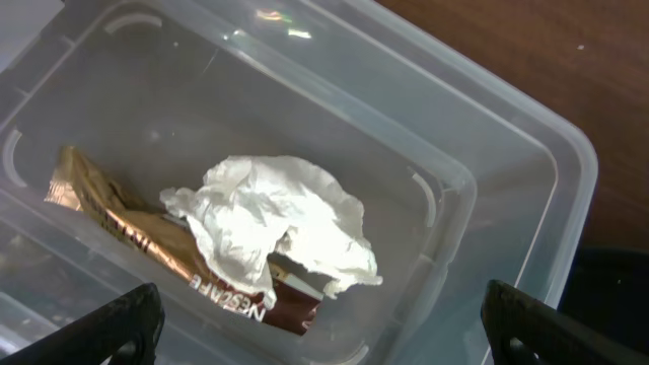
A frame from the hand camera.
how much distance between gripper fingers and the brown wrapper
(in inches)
6.6 in.
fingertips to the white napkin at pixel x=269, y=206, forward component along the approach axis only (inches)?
3.0 in.
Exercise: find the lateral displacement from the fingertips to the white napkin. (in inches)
1.1 in to the left.
